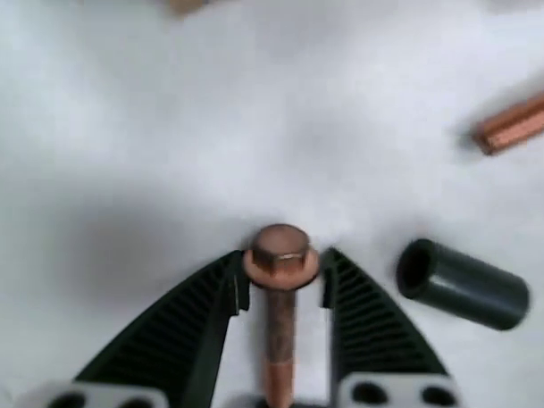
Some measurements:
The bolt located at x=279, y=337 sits 11.7cm from the camera.
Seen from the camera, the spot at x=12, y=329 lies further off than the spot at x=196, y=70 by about 3.4cm.
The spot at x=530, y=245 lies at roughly 11.9cm from the camera.
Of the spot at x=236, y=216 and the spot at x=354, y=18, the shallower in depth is the spot at x=354, y=18.
